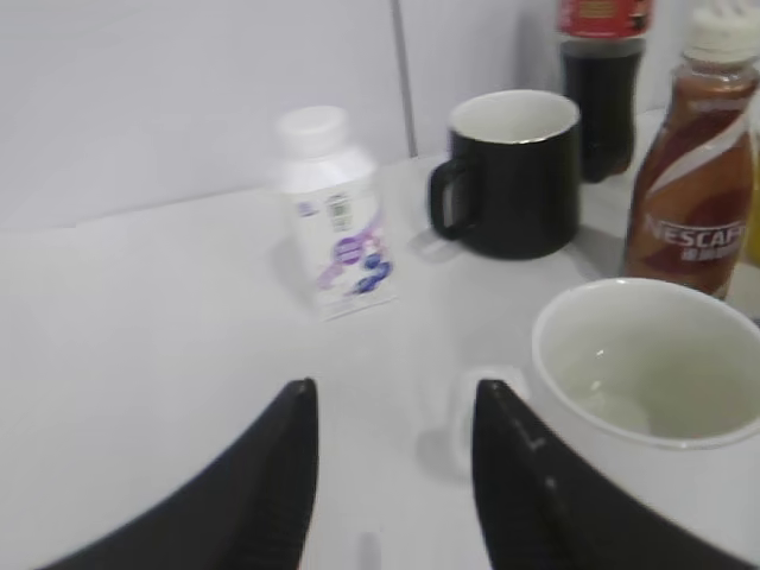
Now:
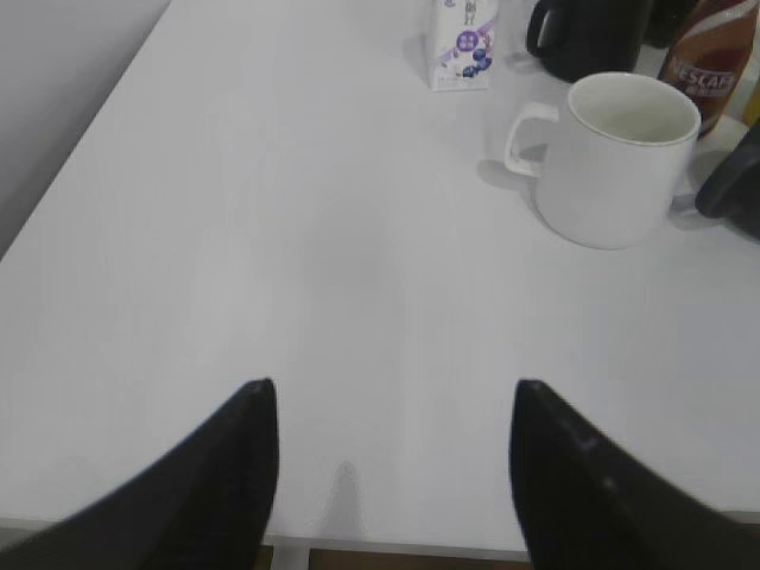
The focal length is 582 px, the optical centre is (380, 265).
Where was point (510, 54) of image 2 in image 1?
[413, 235]
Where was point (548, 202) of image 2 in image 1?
hidden
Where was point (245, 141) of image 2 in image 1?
[23, 508]
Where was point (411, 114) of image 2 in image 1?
[295, 372]
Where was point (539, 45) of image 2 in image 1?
[448, 225]
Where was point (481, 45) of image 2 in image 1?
[370, 250]
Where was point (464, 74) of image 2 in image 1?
[359, 290]
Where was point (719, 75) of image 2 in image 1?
[723, 228]
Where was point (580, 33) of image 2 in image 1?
[499, 200]
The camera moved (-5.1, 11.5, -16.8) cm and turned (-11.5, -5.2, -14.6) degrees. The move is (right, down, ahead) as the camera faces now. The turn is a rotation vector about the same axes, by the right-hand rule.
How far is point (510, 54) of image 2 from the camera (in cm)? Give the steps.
Same point in image 1: (413, 235)
Lens distortion: small
Corrected for the turn = (413, 235) rotated by (11.5, 5.2, 14.6) degrees = (490, 132)
Shift in y = 132 - 54 = 78 px
Pixels from centre = 132 - 265 = -133 px
Depth = (focal length * move down - pixels from centre * move ahead) / shift = (582 * 11.5 - (-133) * (-16.8)) / 78 = (6693 - 2234.4) / 78 = 4458.6 / 78 = 57.2 cm
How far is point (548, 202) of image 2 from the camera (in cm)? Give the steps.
Same point in image 1: hidden, so can't triangulate
Depth by eye: about 40.2 cm
